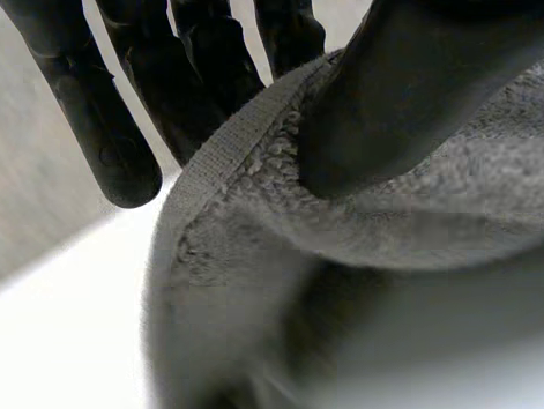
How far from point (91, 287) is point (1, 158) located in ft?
0.69

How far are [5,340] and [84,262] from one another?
11.8cm

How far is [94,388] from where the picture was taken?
13.57 inches

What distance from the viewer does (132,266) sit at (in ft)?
1.60

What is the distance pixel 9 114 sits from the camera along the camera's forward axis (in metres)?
0.55

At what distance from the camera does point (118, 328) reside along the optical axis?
1.312ft

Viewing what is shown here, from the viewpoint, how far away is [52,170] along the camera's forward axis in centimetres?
58.0

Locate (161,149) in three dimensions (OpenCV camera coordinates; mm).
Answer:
(-161, -80, 654)

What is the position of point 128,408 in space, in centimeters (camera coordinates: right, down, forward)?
(-10.0, 14.3, 31.6)

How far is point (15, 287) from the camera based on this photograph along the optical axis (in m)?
0.55

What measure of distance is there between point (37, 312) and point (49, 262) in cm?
11.2

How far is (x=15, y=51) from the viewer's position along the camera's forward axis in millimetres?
539

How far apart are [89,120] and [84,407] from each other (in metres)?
0.29

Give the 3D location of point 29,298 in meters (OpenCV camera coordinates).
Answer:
(-0.275, 0.107, 0.509)

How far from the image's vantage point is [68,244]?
0.60 metres

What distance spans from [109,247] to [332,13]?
0.55 m

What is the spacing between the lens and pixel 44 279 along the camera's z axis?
53.7cm
